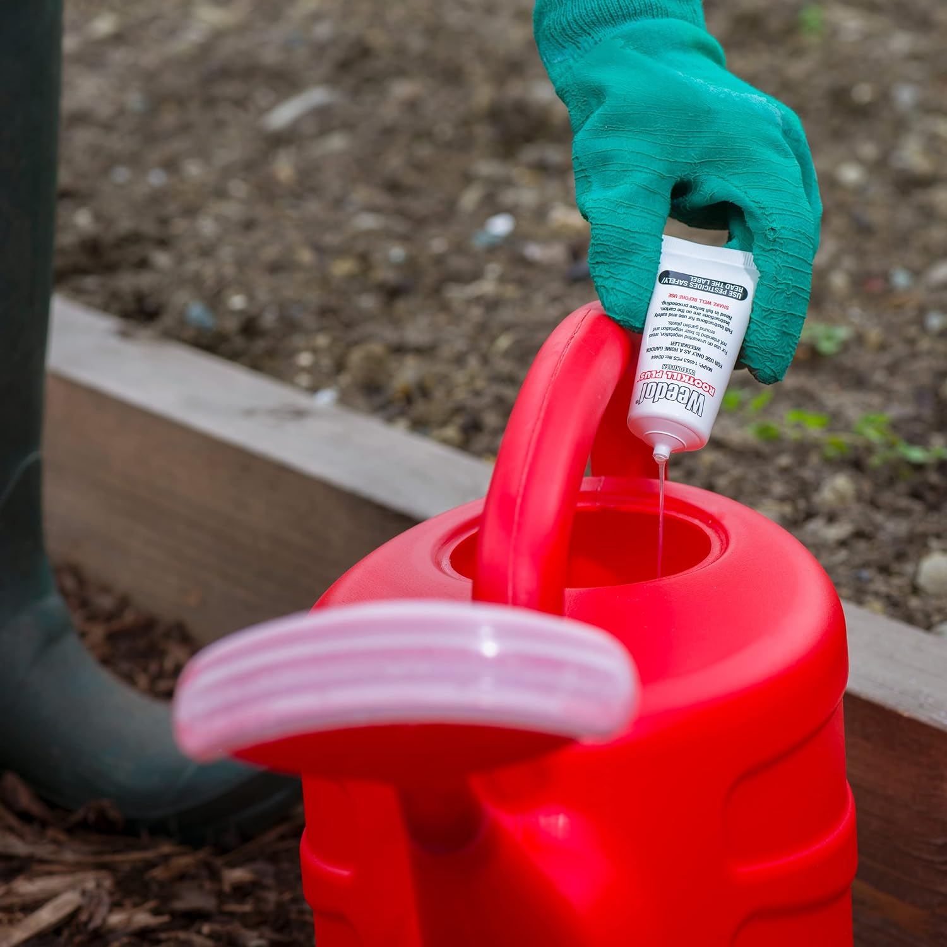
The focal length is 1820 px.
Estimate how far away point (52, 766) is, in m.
1.072
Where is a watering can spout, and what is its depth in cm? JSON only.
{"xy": [405, 692], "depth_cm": 55.9}
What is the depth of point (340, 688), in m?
0.561
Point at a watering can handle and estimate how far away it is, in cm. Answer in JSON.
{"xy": [556, 459], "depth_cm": 67.6}
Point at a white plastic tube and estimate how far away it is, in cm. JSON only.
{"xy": [690, 343], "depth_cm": 74.9}
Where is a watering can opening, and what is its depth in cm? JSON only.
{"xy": [617, 545], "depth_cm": 83.4}
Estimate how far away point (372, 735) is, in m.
0.577
